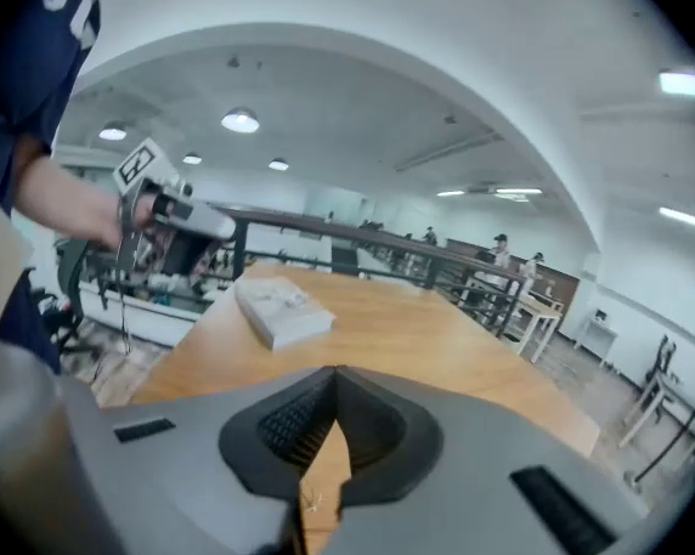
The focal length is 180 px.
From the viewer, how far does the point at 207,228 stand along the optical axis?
16.9 cm

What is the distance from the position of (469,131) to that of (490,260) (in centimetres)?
277.6

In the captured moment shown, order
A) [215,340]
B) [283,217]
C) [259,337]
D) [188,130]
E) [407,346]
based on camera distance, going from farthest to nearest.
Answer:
[188,130]
[283,217]
[407,346]
[259,337]
[215,340]

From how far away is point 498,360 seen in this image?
0.47m

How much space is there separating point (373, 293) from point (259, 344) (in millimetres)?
523

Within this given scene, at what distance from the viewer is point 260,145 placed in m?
4.79

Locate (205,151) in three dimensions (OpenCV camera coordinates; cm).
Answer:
(-459.8, -420.3, 437.6)

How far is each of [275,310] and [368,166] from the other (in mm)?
6781

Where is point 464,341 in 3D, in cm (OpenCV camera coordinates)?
(38.9, 21.1, 54.0)

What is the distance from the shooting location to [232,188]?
5350 millimetres

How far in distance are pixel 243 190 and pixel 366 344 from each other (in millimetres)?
7019

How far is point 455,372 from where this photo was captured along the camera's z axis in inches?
15.35

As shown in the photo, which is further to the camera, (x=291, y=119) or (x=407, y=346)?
(x=291, y=119)

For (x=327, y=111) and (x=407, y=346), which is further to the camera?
(x=327, y=111)

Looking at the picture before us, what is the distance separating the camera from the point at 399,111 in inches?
116.02

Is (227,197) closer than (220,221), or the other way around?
(220,221)

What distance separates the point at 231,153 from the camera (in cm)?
469.5

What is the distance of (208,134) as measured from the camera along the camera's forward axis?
3.66 m

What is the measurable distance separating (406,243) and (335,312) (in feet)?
2.52

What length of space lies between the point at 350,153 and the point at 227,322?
6692mm

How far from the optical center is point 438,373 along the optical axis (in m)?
0.38

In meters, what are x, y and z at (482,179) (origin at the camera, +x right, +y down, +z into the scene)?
(4.030, -2.884, 4.423)

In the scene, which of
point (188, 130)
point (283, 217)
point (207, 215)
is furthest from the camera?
point (188, 130)
